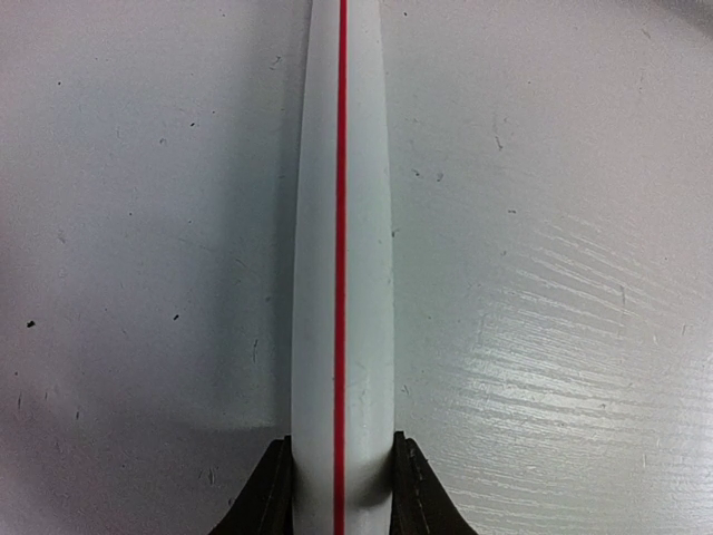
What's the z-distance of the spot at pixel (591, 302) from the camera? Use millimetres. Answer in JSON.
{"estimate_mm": 103}

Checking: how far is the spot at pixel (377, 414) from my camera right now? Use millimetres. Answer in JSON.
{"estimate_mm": 90}

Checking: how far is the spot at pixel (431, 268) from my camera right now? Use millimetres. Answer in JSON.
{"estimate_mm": 109}

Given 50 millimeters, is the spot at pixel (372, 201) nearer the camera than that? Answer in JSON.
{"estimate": false}

